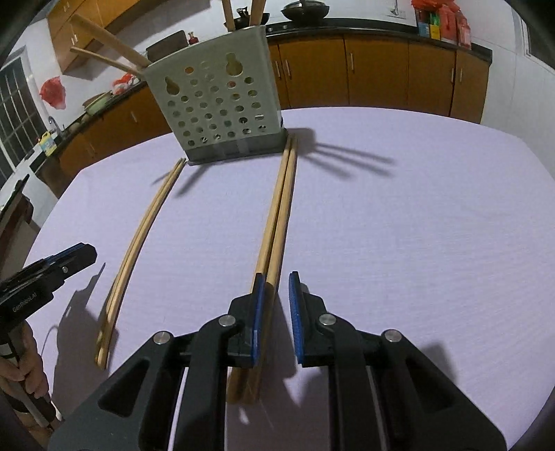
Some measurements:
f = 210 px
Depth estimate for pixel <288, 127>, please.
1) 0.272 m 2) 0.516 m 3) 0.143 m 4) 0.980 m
1)
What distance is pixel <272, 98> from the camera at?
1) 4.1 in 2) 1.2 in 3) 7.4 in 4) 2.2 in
3)
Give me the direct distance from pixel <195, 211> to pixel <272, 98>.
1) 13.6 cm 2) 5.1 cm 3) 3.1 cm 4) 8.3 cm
1)
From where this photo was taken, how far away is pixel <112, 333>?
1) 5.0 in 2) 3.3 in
1)
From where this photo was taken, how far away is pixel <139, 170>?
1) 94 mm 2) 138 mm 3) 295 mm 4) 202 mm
3)
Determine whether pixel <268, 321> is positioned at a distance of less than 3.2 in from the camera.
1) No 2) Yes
1)
